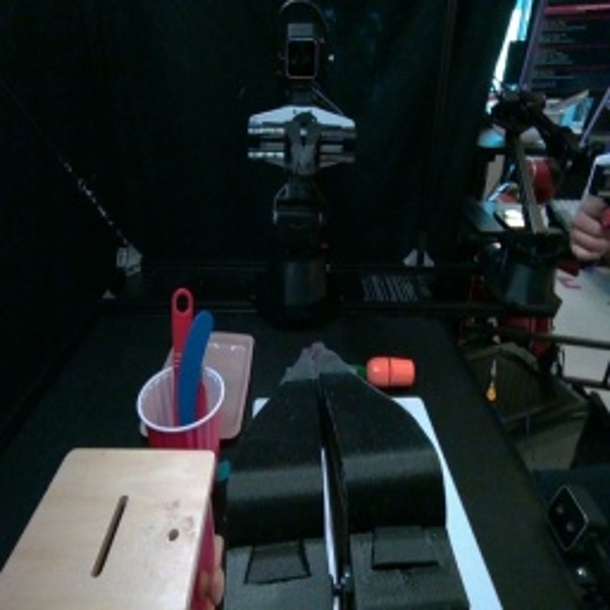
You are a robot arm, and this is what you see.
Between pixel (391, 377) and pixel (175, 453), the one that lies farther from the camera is pixel (391, 377).
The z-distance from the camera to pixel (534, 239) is 70 centimetres.
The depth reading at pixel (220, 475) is 42 centimetres.
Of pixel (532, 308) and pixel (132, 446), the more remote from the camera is pixel (532, 308).
